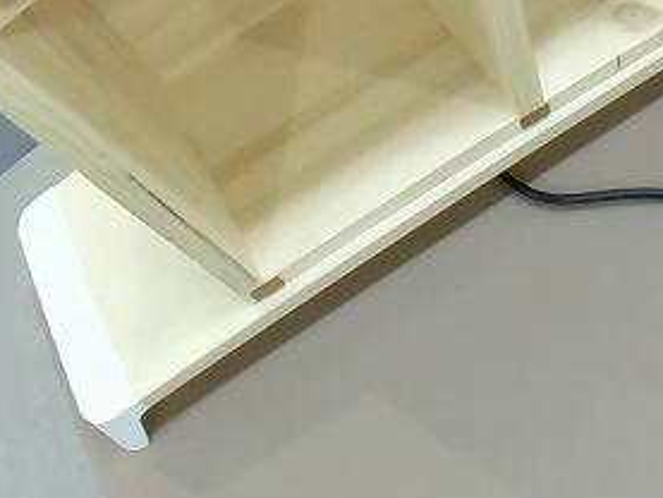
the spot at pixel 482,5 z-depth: 41.6 centimetres.
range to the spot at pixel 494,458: 50.0 centimetres.
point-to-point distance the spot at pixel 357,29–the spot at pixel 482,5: 16.0 centimetres.
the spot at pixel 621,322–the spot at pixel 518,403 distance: 8.0 centimetres.
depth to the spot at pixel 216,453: 56.2 centimetres.
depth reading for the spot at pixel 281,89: 56.5 centimetres.
